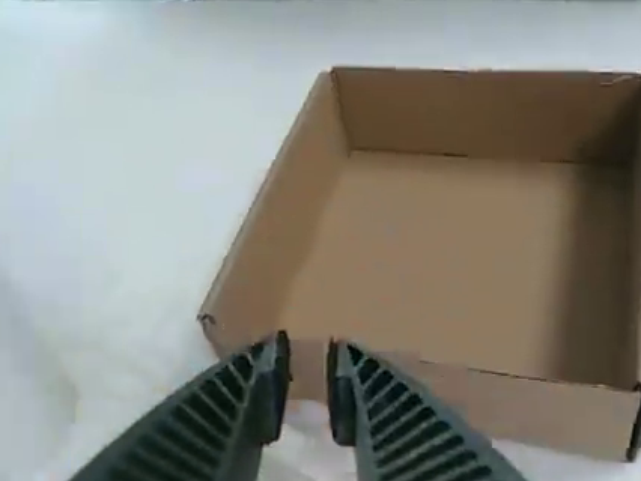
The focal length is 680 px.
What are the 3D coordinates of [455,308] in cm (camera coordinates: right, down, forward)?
(5.8, 3.0, 29.1)

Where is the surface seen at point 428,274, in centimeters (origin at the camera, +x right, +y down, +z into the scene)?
(4.9, 1.5, 30.6)

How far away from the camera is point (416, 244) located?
31.8cm

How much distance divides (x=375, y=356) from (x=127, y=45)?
43.7cm

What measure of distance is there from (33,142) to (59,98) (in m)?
0.044

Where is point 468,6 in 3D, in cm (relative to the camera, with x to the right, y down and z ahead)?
(9.5, -14.9, 43.6)

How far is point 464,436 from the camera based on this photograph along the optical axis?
10.0 cm

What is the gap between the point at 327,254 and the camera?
1.069ft

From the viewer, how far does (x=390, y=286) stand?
1.002ft

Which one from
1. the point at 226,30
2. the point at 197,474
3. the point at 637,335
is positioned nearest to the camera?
the point at 197,474

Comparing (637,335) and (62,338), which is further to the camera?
(62,338)

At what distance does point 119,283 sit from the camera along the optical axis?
13.61 inches

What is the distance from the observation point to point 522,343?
272 millimetres

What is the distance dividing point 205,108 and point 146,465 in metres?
0.358

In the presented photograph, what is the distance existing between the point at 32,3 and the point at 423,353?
1.578ft

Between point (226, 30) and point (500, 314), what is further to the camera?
point (226, 30)

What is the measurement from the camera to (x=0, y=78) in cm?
50.8

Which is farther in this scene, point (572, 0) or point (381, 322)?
point (572, 0)

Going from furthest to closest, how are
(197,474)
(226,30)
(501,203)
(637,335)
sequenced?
(226,30)
(501,203)
(637,335)
(197,474)

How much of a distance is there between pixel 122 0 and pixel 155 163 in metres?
0.215

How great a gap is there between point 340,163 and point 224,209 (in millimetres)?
67

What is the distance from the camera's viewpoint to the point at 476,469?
9.2 cm

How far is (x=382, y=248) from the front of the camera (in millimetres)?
321
